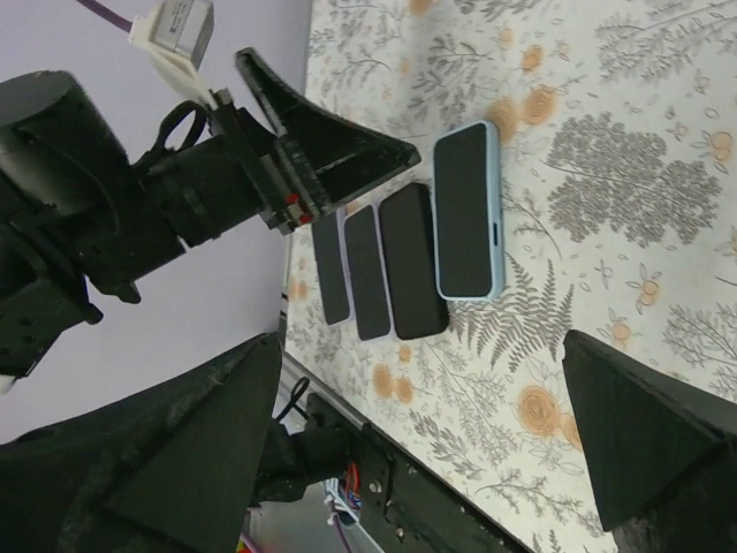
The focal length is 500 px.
In order to be centred horizontally, the light blue case located at x=495, y=221 would have to be shifted to the left.
Measured along the camera's axes, the move that sends the light blue case located at x=495, y=221 to where the phone located at x=468, y=149 is comes to 2.1 centimetres to the left, 6.5 centimetres up and 1.6 centimetres forward.
